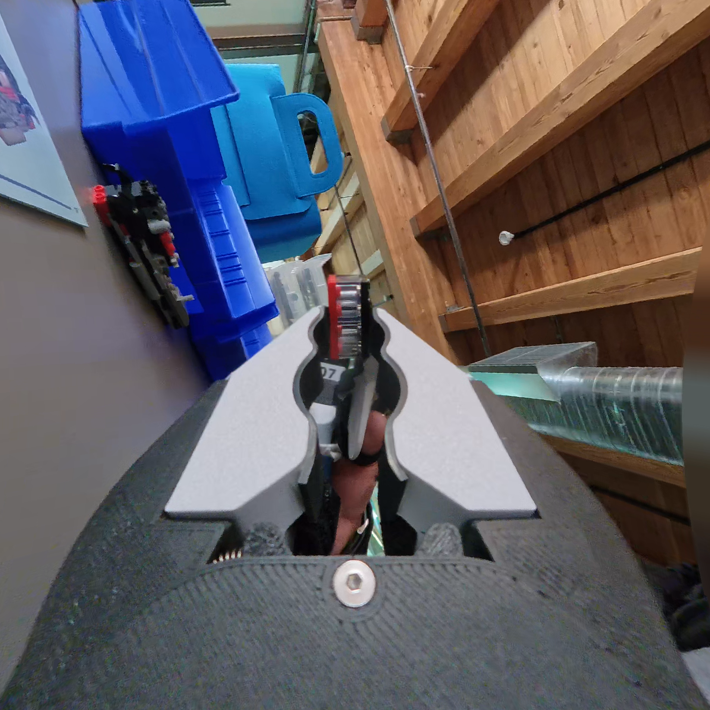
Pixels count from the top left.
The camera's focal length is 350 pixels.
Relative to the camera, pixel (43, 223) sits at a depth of 0.130m.
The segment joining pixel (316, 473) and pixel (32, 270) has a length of 0.116m.
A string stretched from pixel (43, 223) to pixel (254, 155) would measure 0.575m.
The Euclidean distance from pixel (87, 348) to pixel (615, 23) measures 3.266m.
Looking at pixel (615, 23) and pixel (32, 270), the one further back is pixel (615, 23).
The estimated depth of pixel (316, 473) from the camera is 0.079m.
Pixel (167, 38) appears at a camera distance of 0.290m.
